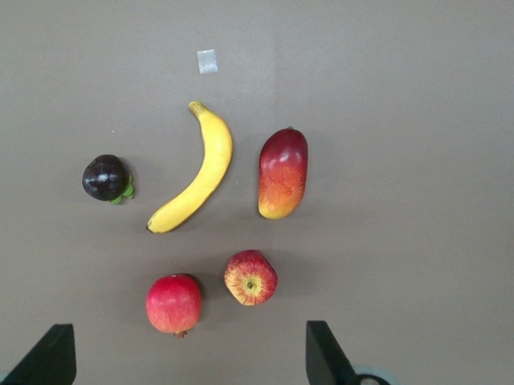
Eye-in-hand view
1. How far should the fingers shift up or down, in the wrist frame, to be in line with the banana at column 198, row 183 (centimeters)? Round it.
up: 3
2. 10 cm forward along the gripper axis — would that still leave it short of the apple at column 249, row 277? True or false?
true
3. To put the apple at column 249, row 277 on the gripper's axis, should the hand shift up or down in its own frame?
down
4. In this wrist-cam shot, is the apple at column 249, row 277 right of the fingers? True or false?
true
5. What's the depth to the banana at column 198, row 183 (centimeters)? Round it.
52
